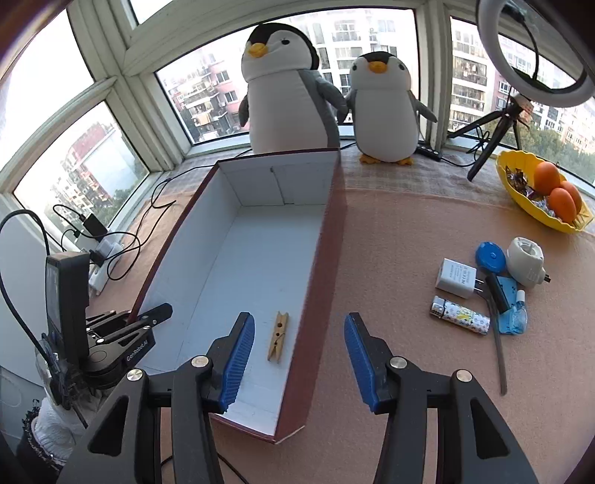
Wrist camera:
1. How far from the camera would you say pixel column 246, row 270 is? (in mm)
317 millimeters
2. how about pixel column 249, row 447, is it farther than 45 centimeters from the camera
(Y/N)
N
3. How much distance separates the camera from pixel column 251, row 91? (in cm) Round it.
32 centimeters
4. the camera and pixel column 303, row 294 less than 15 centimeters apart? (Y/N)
N
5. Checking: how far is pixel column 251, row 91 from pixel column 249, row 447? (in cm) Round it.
53 centimeters
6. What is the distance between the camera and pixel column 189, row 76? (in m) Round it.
0.40 meters
